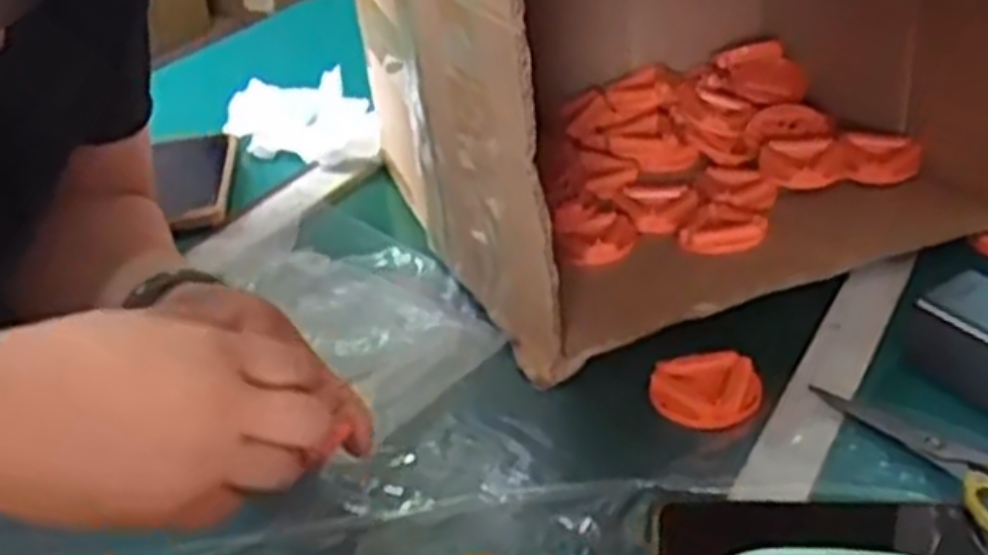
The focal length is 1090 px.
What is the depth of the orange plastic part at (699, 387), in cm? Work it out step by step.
Edges: (648, 391), (763, 391)
Actual size ~ 6.7 cm
Size in the image = 763 - 648 = 115 px
Depth = focal length * actual size / size in the image = 1090 * 6.7 / 115 = 63.5 cm
